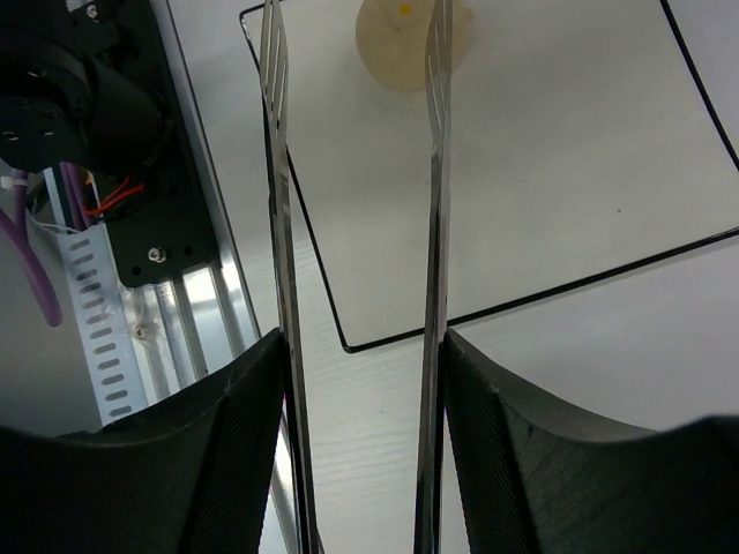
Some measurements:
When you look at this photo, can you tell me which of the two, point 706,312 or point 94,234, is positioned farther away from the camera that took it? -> Point 94,234
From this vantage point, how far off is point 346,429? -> 27.1 centimetres
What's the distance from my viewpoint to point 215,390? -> 9.4 centimetres
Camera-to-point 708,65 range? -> 23.4 centimetres
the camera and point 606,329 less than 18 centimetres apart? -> No
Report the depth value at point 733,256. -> 22.9 centimetres
